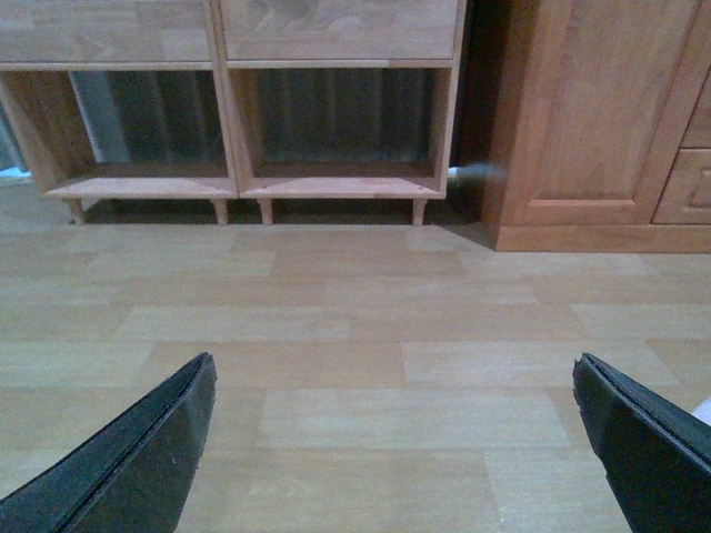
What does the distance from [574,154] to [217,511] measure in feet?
3.669

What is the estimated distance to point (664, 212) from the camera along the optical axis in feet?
3.963

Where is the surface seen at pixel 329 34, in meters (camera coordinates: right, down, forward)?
(-0.066, -0.599, 1.110)

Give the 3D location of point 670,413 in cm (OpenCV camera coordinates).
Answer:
(5.6, 2.5, 7.8)

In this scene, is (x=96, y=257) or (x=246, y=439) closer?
(x=246, y=439)

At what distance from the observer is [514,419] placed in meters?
0.732

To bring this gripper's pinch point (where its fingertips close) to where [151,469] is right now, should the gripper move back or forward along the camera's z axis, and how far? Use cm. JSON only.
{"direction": "back", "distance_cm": 2.5}

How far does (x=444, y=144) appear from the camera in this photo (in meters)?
1.260

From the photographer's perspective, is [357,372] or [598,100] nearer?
[357,372]

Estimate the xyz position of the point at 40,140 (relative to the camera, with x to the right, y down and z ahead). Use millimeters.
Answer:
(-955, -398, 1327)

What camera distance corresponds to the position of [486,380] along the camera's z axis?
807 millimetres

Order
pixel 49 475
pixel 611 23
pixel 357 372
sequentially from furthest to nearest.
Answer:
pixel 611 23
pixel 357 372
pixel 49 475

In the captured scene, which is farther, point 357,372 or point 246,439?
point 357,372

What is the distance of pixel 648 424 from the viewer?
3.07 inches

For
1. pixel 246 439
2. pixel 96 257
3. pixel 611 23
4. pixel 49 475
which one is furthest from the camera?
pixel 96 257

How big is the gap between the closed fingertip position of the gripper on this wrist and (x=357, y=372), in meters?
0.740

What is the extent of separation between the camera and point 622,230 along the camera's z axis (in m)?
1.229

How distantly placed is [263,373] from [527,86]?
88.8cm

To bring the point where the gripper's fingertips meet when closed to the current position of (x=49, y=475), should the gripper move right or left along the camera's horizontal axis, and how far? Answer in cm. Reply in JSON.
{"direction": "left", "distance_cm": 5.3}

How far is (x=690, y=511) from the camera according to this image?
0.071 m

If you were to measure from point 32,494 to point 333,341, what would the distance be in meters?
0.839

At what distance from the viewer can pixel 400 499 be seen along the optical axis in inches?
24.19

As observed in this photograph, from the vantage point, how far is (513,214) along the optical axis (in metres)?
1.220

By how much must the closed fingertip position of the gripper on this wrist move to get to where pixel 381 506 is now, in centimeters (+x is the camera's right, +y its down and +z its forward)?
(2.8, 30.1, 50.5)

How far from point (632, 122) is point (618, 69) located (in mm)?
141

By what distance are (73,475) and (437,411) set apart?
0.734 metres

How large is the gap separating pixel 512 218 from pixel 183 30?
39.02 inches
